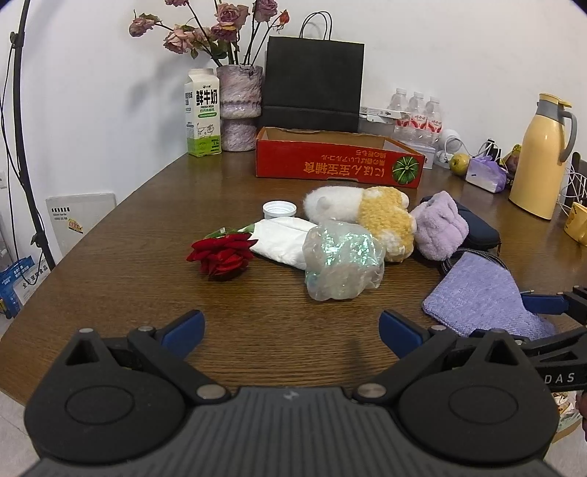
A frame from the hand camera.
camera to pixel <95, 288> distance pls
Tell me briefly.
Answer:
0.207 m from the camera.
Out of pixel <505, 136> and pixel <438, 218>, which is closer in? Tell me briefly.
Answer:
Closer: pixel <438, 218>
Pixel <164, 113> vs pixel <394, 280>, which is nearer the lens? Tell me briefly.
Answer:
It's pixel <394, 280>.
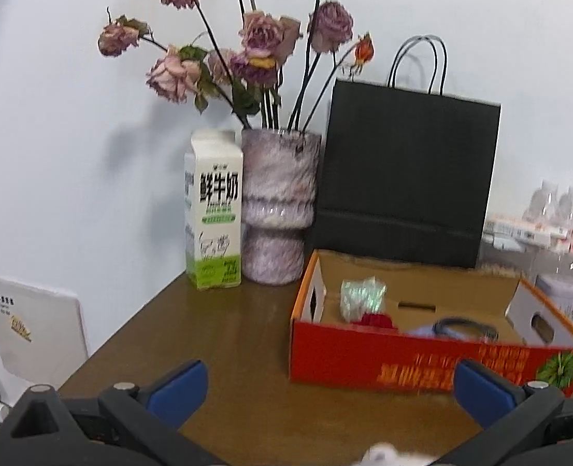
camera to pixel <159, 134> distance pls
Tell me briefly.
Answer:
0.718 m from the camera.
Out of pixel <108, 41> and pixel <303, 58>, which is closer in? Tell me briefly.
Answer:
Closer: pixel <108, 41>
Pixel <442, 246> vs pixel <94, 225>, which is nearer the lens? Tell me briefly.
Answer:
It's pixel <442, 246>.
